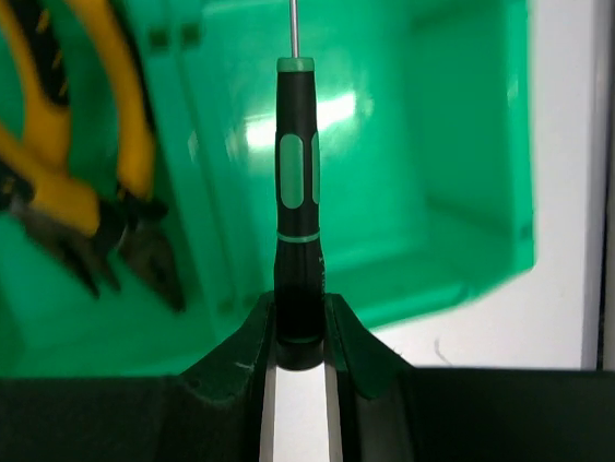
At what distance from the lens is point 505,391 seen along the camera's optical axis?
33mm

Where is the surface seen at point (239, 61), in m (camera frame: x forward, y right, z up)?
(0.200, -0.032, 0.079)

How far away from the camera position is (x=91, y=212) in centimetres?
15.8

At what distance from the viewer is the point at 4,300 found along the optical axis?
204 mm

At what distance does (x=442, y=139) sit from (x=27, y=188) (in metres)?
0.17

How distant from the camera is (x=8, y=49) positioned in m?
0.18

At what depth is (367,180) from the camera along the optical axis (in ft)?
0.75

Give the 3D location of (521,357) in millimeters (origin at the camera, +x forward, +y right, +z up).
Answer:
(287, 144, -85)

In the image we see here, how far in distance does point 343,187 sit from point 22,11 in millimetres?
150

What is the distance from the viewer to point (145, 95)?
14.2 cm

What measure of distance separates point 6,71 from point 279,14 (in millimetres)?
121

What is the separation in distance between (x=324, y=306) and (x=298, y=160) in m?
0.05

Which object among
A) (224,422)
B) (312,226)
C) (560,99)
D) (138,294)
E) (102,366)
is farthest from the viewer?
(560,99)

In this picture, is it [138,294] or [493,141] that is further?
[138,294]

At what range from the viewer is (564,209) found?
26.3cm

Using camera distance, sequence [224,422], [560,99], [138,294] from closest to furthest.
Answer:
[224,422] → [138,294] → [560,99]

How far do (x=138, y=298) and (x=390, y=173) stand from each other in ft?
0.48

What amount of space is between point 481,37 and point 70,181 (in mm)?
159

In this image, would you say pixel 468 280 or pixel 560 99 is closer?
pixel 468 280

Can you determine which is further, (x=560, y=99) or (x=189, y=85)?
(x=560, y=99)

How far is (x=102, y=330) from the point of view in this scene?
21.2 centimetres

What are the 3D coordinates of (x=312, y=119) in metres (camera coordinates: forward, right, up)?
(0.114, 0.001, 0.029)

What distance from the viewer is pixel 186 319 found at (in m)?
0.21
